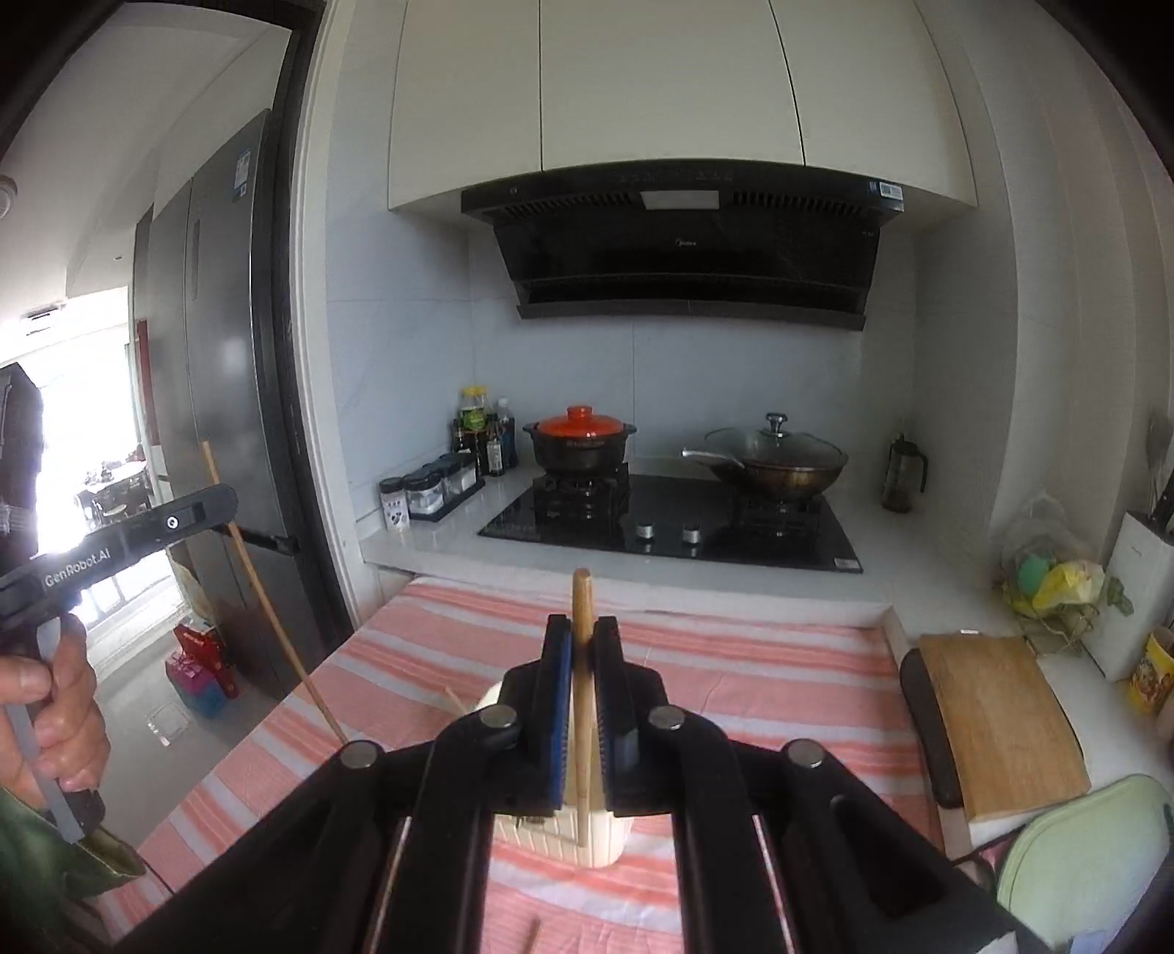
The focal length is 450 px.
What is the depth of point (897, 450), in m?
0.912
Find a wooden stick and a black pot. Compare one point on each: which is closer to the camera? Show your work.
Wooden stick: at (580, 588), depth ~ 13.0 cm
Black pot: at (560, 455), depth ~ 95.1 cm
Comparison: 13.0 < 95.1
Answer: wooden stick
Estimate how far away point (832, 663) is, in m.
0.571
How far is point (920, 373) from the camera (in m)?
0.877
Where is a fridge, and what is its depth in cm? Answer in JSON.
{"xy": [213, 343], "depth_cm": 77.8}
